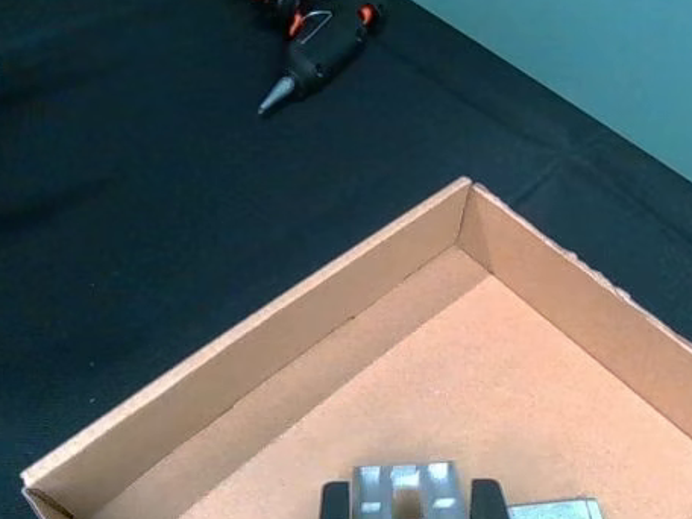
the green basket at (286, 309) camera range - Not visible.
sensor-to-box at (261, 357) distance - 8.8 inches.
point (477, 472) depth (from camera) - 8.6 inches.
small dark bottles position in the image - Small dark bottles not found.
